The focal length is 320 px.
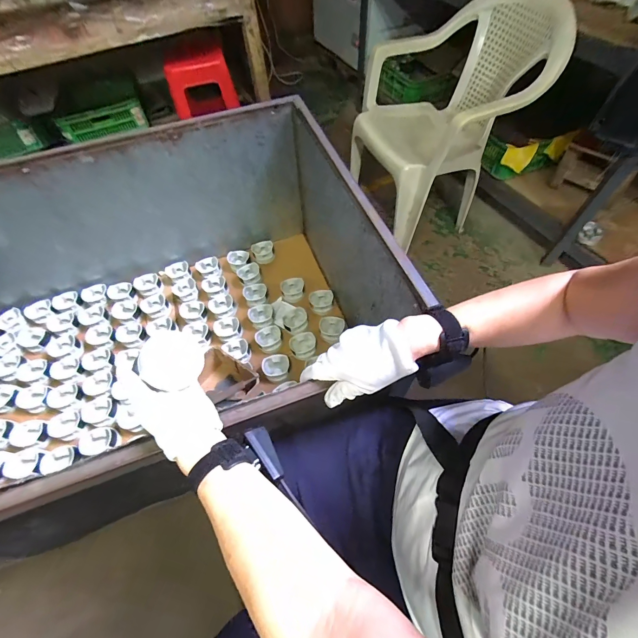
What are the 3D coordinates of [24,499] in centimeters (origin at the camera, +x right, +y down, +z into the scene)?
(-35.4, 21.7, 38.7)

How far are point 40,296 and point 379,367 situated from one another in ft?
3.818

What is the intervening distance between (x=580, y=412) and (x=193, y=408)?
398mm

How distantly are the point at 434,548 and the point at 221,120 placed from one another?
3.115 feet

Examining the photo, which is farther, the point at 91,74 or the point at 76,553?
the point at 91,74

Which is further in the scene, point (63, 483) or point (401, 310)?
point (401, 310)

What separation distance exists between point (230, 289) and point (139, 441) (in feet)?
2.306

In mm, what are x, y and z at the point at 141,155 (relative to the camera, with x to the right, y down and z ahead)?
(-450, -415, 819)

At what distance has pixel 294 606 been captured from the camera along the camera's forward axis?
0.791ft

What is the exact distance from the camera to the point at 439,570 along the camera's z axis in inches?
12.34

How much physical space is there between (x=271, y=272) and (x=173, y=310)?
1.176 feet

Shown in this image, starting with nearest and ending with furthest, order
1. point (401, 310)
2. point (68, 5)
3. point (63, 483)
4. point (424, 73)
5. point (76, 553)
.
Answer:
point (63, 483), point (401, 310), point (76, 553), point (68, 5), point (424, 73)

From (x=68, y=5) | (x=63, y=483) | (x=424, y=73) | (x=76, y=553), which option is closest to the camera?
(x=63, y=483)

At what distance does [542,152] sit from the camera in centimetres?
136.2

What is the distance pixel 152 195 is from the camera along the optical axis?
3.028ft

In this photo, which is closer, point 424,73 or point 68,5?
point 68,5

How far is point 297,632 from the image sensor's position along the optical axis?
229mm

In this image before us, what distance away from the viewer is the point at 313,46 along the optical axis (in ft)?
6.674

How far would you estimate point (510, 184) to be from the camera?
134.3cm

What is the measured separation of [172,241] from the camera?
42.34 inches

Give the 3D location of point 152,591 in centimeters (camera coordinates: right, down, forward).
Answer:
(-48.3, 78.9, 93.4)

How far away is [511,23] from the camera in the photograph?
1016 mm

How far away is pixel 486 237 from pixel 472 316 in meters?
1.158
